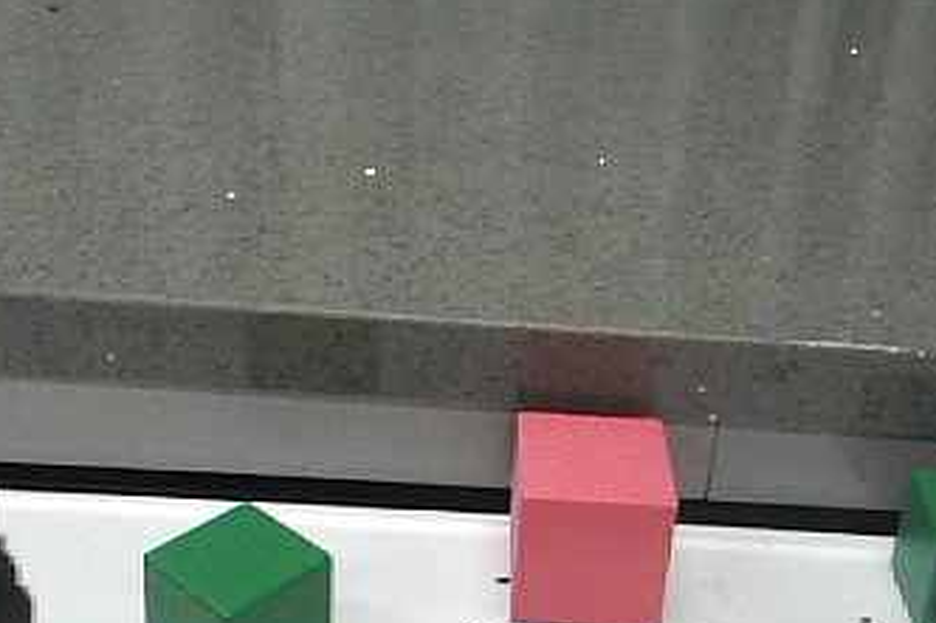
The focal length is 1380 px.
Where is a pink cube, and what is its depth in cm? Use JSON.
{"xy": [596, 503], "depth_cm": 51.3}
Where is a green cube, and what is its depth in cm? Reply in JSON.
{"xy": [238, 587], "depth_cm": 47.4}
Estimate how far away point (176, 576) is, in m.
0.48
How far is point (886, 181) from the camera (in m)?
0.73
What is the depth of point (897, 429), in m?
0.58
